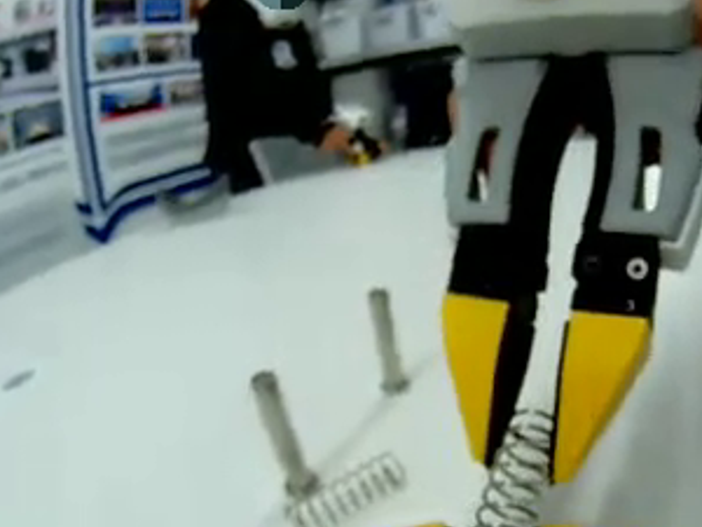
Which of the spot at pixel (x=307, y=516) or the spot at pixel (x=562, y=413) is the shorter distance from the camera?
=> The spot at pixel (x=562, y=413)
Report the depth value at the spot at pixel (x=663, y=33).
=> About 4.3 in
How far is the spot at pixel (x=150, y=186) from me, looking through this camera?
=> About 91.1 in
